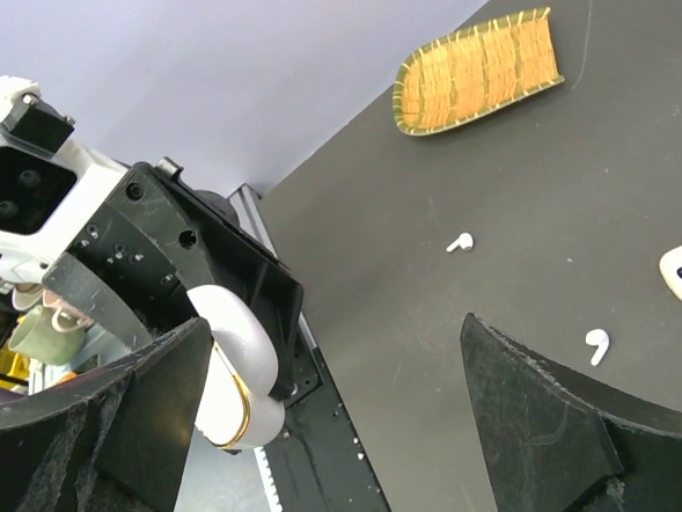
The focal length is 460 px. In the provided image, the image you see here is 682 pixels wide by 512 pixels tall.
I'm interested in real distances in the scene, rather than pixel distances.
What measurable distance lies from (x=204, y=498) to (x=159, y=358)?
0.541 metres

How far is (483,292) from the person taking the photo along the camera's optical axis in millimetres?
482

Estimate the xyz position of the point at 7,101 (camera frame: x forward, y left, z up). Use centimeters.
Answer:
(19.8, 14.5, 6.7)

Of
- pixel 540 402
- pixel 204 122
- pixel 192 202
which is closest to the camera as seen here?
pixel 540 402

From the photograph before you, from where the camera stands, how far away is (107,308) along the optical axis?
0.671ft

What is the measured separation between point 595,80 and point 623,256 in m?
0.228

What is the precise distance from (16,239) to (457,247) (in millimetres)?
419

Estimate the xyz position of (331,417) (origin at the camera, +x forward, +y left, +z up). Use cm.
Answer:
(50.9, 1.0, -18.3)

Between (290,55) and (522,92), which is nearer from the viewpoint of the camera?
(522,92)

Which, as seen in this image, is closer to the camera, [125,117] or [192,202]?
[192,202]

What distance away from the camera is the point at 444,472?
0.424 m

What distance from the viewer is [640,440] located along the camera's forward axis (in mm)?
60

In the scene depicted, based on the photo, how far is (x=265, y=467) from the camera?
52.5cm

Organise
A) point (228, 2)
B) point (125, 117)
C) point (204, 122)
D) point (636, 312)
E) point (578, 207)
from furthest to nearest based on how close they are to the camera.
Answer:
point (204, 122), point (125, 117), point (228, 2), point (578, 207), point (636, 312)

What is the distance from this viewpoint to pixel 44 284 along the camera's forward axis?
207 mm

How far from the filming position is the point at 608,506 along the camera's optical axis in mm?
67

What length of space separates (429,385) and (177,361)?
390 millimetres

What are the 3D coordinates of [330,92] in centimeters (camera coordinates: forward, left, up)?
(73.7, 1.7, 26.4)

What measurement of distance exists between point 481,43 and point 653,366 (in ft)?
1.499

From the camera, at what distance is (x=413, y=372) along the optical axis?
0.484 metres

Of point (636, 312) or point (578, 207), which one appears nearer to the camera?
point (636, 312)

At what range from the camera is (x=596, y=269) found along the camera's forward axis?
43.0 cm

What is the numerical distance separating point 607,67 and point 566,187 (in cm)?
16.3
